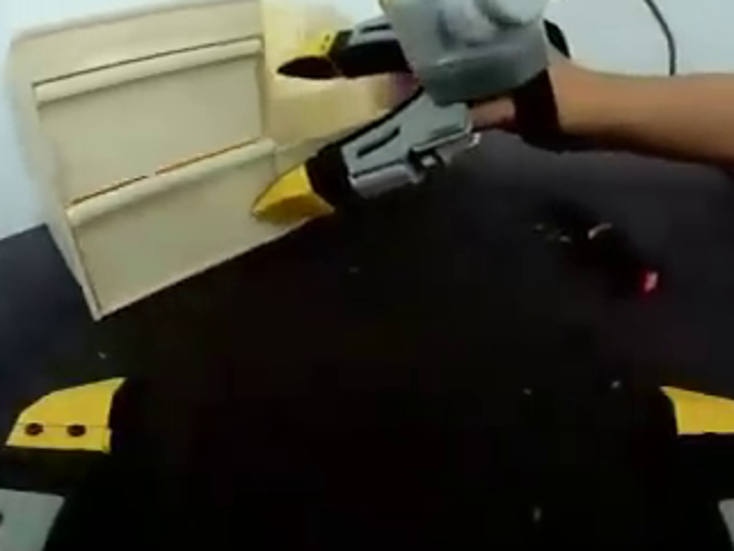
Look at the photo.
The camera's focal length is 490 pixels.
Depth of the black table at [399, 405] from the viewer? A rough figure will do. 169mm
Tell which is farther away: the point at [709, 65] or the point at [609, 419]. The point at [709, 65]
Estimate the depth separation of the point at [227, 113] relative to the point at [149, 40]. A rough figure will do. 49mm
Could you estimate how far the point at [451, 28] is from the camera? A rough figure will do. 169mm
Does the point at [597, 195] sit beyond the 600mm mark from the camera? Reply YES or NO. NO
